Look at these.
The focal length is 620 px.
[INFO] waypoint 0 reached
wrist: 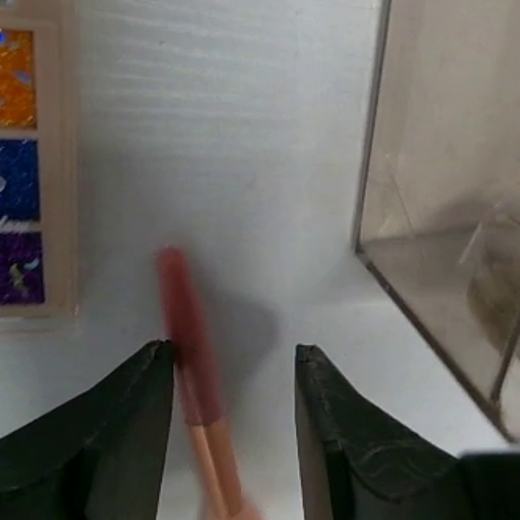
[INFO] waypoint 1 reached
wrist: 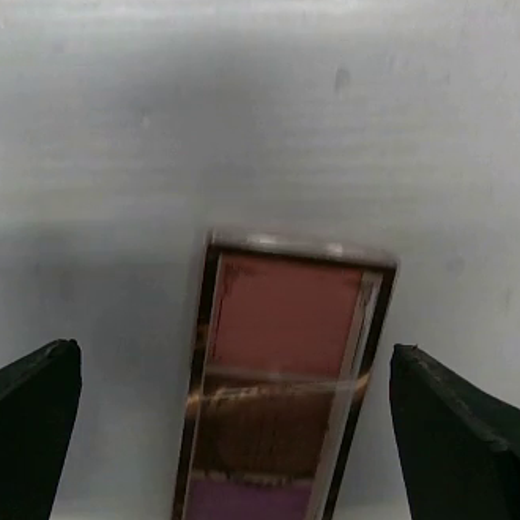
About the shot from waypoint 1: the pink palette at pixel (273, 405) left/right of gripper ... Right.
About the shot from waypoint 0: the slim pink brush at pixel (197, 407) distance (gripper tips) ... 24 mm.
